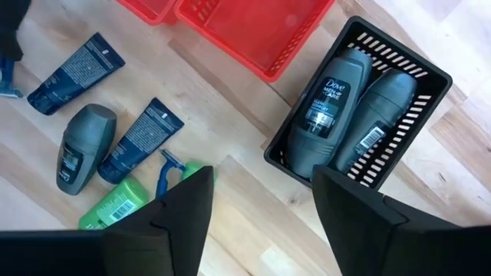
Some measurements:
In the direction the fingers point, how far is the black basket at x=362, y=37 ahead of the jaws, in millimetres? Approx. 160 millimetres.
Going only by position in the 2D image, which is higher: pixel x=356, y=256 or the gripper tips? The gripper tips are higher in the 2D image.
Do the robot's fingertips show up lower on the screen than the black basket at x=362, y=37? Yes.
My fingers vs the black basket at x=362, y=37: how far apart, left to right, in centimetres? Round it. Best guess: 10 centimetres right.
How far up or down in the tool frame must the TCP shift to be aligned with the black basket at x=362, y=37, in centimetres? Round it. Go 6 centimetres up.
